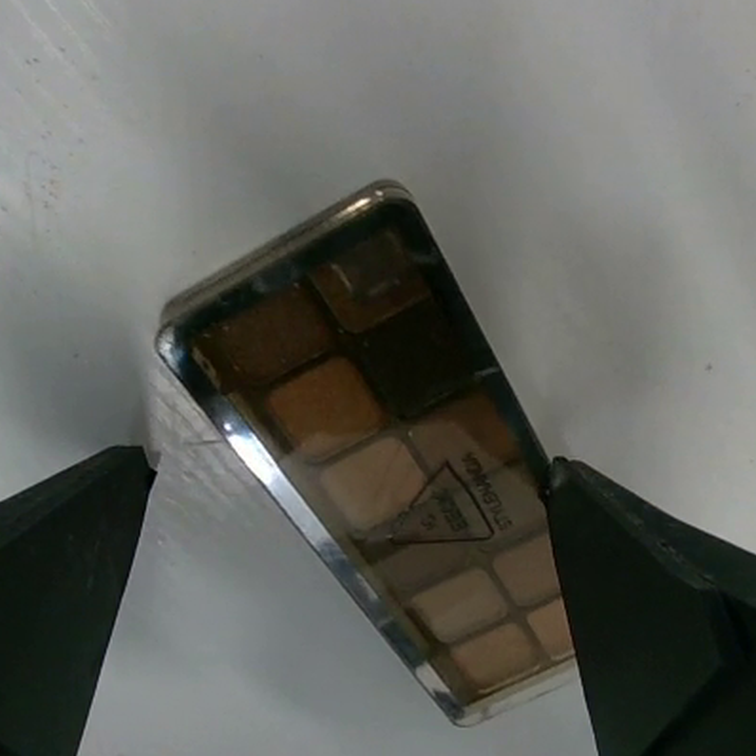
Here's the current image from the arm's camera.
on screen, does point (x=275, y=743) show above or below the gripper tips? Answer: Point (x=275, y=743) appears below the gripper tips in the picture.
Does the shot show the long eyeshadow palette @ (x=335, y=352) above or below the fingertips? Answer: In the shot, the long eyeshadow palette @ (x=335, y=352) is above the fingertips.
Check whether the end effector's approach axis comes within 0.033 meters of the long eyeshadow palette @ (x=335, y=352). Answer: yes
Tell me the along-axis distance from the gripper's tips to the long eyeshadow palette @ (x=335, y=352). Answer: 12 millimeters or so.
